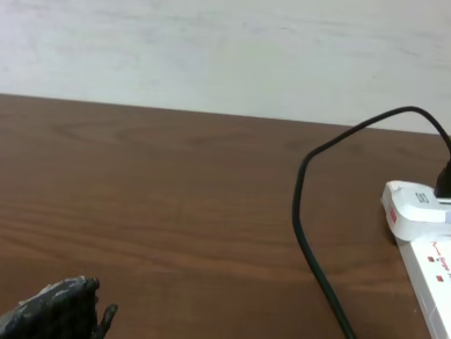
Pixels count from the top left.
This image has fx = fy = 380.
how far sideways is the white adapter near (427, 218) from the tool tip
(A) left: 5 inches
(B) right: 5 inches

B

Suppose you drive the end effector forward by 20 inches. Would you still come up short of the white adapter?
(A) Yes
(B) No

B

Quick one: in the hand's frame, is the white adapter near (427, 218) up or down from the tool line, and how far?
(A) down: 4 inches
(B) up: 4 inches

A

